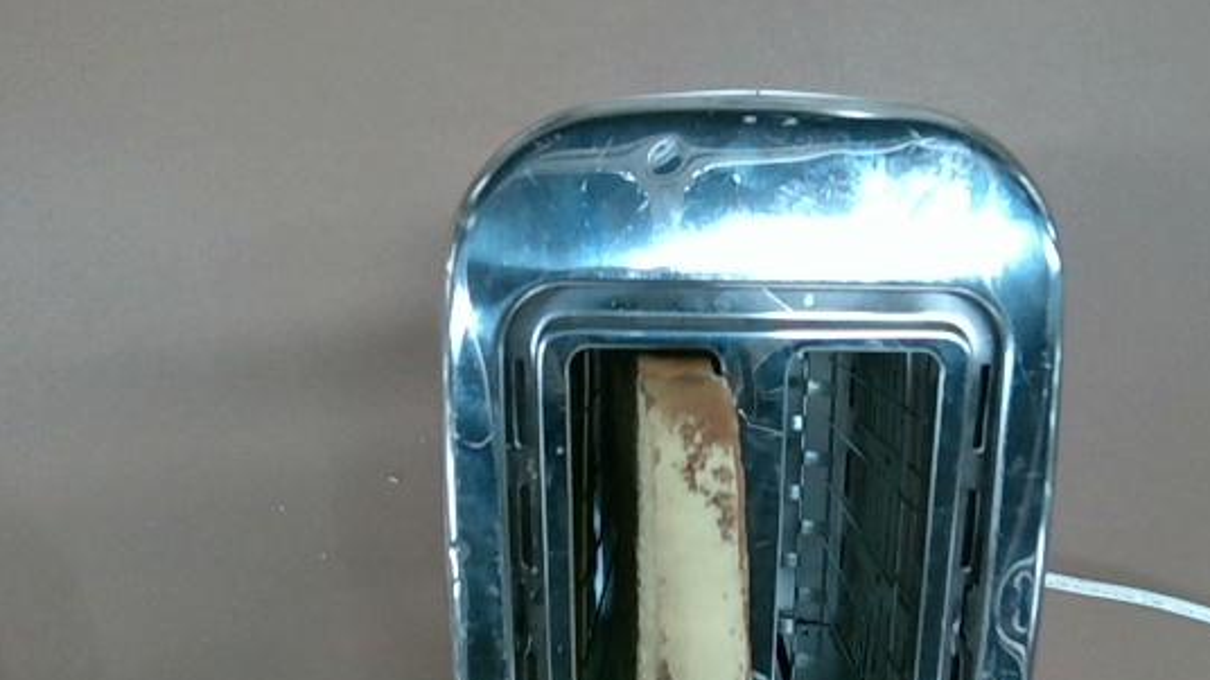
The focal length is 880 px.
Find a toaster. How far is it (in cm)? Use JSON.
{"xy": [852, 251], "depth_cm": 19.9}
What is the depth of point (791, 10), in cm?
35.1
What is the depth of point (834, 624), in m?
0.362
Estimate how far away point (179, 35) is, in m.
0.353
